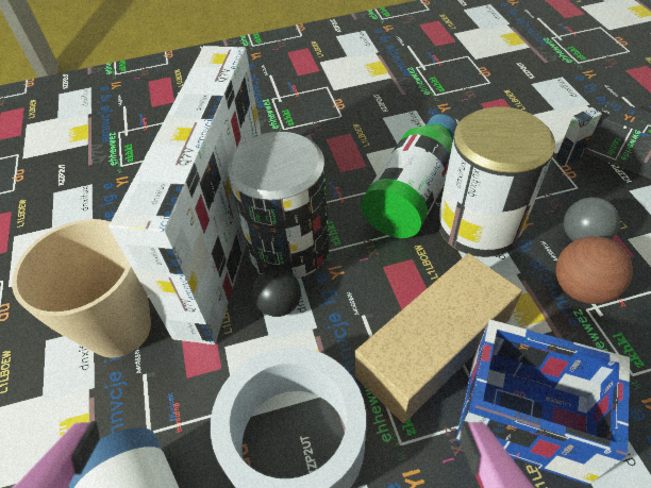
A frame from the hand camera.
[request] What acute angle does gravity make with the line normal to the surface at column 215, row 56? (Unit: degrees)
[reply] approx. 0°
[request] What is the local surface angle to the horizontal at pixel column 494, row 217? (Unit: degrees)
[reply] approx. 90°
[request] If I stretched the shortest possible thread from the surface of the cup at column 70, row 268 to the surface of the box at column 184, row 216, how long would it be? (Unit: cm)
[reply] approx. 0.6 cm
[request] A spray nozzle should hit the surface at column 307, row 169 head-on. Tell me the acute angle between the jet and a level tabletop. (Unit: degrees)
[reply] approx. 89°
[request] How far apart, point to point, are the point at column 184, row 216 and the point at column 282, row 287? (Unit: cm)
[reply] approx. 10.6 cm
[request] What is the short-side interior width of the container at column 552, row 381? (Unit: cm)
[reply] approx. 5.3 cm
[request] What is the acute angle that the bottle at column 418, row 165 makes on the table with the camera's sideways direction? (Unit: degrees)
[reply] approx. 62°
